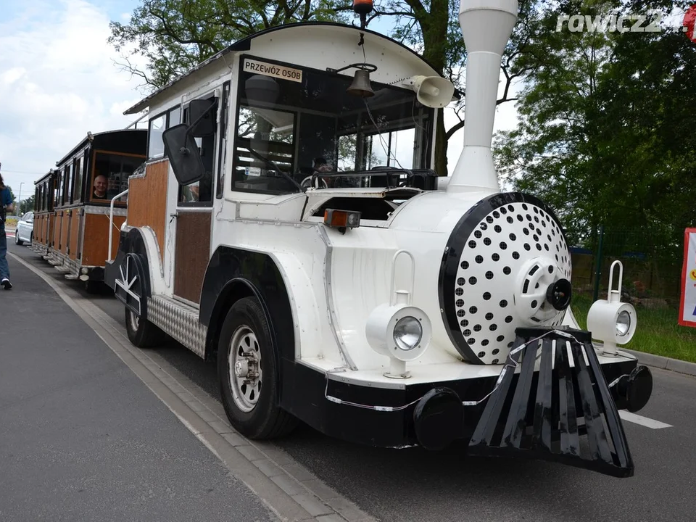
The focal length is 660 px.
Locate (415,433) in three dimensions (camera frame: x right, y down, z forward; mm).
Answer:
(304, 774, 2980)

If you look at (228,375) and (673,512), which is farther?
(228,375)

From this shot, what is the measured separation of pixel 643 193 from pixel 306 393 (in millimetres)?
13128

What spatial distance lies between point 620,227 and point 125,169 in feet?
33.2

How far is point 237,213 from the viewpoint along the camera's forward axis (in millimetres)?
4667

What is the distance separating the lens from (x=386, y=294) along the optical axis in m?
3.60

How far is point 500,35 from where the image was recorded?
427 centimetres

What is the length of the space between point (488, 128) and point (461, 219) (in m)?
1.00

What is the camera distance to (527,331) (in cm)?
342

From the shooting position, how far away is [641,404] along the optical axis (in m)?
3.76

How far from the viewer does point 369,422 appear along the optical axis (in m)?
3.03

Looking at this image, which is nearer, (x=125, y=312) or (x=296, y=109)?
(x=296, y=109)

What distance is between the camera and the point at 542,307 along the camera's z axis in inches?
139

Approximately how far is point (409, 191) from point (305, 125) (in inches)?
50.5

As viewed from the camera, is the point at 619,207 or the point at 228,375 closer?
the point at 228,375

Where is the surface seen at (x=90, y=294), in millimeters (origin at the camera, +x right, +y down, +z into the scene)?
(-4485, 588, 11501)

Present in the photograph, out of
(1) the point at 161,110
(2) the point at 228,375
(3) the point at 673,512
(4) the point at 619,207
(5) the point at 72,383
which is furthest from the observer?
(4) the point at 619,207

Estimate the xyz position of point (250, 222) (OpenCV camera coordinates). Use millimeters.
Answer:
(-656, -261, 4445)

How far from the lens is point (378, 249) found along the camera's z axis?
3600 millimetres

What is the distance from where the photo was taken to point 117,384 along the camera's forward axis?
5.54m

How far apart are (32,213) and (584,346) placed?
24082 millimetres

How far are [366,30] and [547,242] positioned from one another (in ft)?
7.69

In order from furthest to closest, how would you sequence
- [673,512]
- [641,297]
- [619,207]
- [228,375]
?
[619,207] → [641,297] → [228,375] → [673,512]
